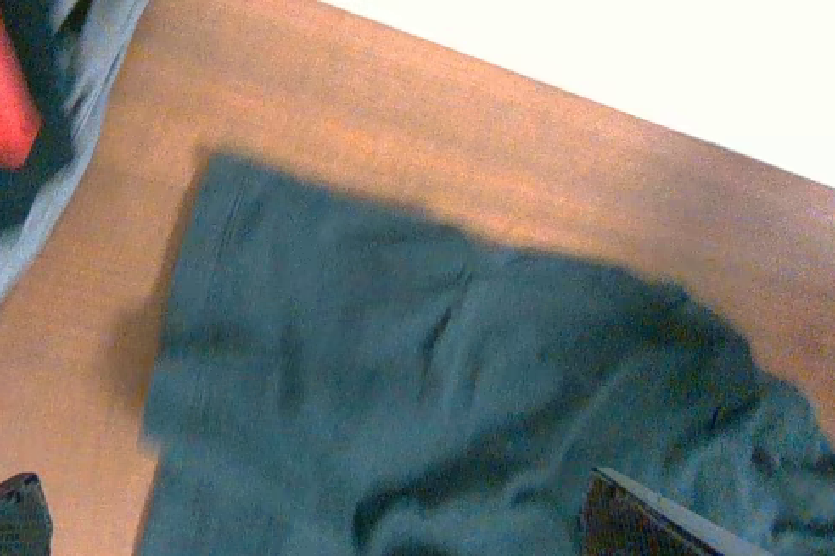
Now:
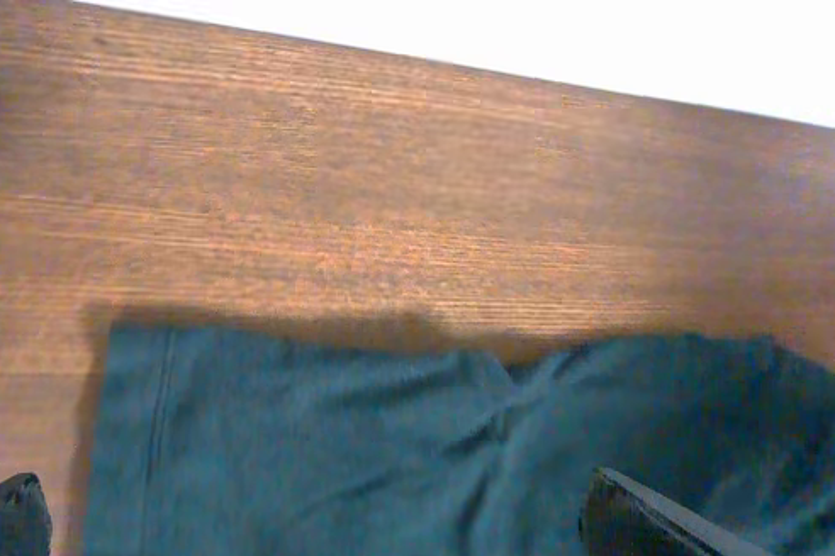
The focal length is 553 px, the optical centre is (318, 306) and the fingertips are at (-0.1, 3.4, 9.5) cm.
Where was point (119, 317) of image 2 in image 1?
[217, 151]
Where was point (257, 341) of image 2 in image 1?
[305, 186]
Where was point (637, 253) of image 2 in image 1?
[582, 205]
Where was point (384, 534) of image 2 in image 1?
[372, 338]
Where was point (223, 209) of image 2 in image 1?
[300, 99]
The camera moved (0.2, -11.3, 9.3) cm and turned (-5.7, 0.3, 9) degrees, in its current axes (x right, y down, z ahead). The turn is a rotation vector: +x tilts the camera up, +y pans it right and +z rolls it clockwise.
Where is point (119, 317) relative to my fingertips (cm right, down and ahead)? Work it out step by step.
Same point in image 1: (217, 151)
Lens distortion: small
With the camera's turn undone = (217, 151) rotated by (5.7, -0.3, -9) degrees = (183, 109)
Disparity in y = 109 - 317 = -208 px
Pixels from centre = 109 - 306 = -197 px
Depth = (focal length * move down - pixels from centre * move ahead) / disparity = (553 * (-11.3) - (-197) * 9.3) / (-208) = (-6248.9 - (-1832.1)) / (-208) = -4416.8 / (-208) = 21.2 cm
Right of the camera = (x - centre x) * depth / focal length = (119 - 318) * 21.2 / 553 = -7.6 cm
Down from the camera = (y - centre y) * depth / focal length = (317 - 306) * 21.2 / 553 = 0.4 cm
Offset = (right, down, depth) - fingertips = (-7.6, 0.4, 21.2) - (-0.1, 3.4, 9.5) = (-7.5, -3.0, 11.7) cm
Between the fingers? no
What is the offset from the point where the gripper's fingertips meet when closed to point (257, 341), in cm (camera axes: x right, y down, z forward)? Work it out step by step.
Same point in image 1: (305, 186)
Lens distortion: small
With the camera's turn undone = (305, 186) rotated by (5.7, -0.3, -9) degrees = (278, 131)
Disparity in y = 131 - 341 = -210 px
Pixels from centre = 131 - 306 = -175 px
Depth = (focal length * move down - pixels from centre * move ahead) / disparity = (553 * (-11.3) - (-175) * 9.3) / (-210) = (-6248.9 - (-1627.5)) / (-210) = -4621.4 / (-210) = 22.0 cm
Right of the camera = (x - centre x) * depth / focal length = (257 - 318) * 22.0 / 553 = -2.4 cm
Down from the camera = (y - centre y) * depth / focal length = (341 - 306) * 22.0 / 553 = 1.4 cm
Offset = (right, down, depth) - fingertips = (-2.4, 1.4, 22.0) - (-0.1, 3.4, 9.5) = (-2.3, -2.0, 12.5) cm
Between the fingers? no
